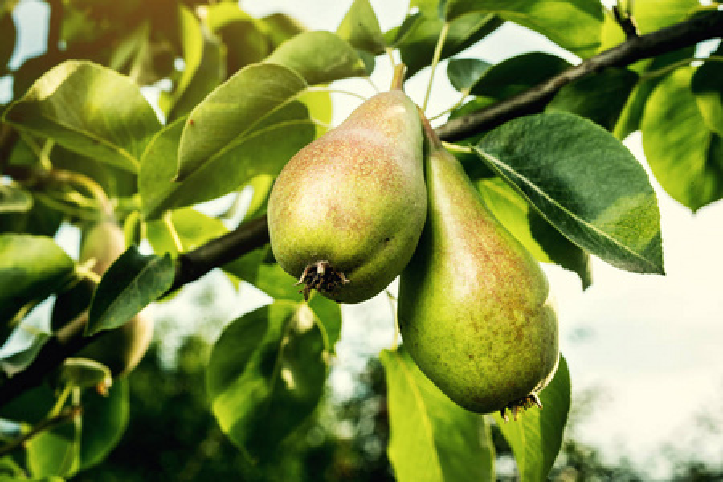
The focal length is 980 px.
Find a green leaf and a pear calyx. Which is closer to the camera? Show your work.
Green leaf: pixel (580, 185), depth ≈ 33.3 cm
Pear calyx: pixel (320, 278), depth ≈ 30.3 cm
Depths: 30.3 < 33.3
Closer to the camera: pear calyx
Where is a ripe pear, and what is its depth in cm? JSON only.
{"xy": [476, 299], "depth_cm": 30.8}
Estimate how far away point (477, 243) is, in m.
0.319
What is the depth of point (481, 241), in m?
0.320
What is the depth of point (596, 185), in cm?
32.9
